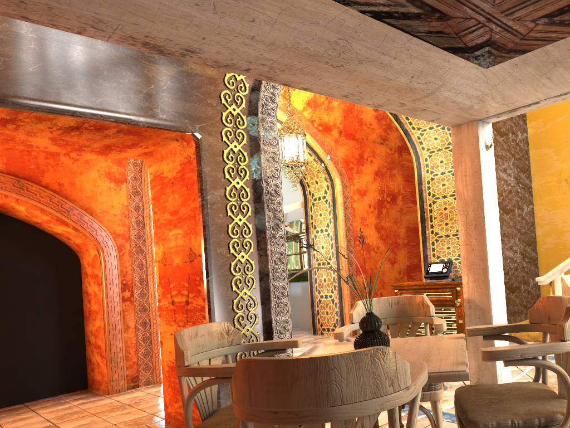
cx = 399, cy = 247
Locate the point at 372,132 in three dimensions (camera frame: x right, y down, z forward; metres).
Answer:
(-0.63, -2.53, 10.43)

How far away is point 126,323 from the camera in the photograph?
655cm

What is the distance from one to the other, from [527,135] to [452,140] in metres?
5.71

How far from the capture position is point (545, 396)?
98.3 inches

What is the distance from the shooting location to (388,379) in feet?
5.28

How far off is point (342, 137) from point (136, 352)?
545 cm

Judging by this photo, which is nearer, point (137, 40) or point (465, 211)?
point (137, 40)

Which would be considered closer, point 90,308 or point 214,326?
point 214,326

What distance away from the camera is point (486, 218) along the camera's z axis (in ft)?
11.9

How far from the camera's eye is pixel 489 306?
11.8ft

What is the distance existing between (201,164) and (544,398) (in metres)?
3.42

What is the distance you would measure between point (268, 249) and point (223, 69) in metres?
2.39

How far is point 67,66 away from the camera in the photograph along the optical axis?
11.4 feet

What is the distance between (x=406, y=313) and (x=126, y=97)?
9.28 feet

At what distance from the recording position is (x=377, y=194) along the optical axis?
10.4 meters

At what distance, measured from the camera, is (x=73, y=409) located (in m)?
5.75

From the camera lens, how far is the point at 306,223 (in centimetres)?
1027

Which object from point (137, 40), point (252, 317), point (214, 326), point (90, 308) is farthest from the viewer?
point (90, 308)

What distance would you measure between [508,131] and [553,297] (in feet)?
20.5

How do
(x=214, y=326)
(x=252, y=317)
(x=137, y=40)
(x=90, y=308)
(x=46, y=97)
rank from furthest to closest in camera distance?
(x=90, y=308) > (x=252, y=317) > (x=46, y=97) > (x=214, y=326) > (x=137, y=40)

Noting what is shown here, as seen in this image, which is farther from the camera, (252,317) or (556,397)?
(252,317)

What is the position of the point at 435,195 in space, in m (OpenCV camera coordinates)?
(0.58, -0.87, 7.92)

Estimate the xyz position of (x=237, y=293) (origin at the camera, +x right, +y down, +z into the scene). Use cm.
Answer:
(-147, 42, 434)
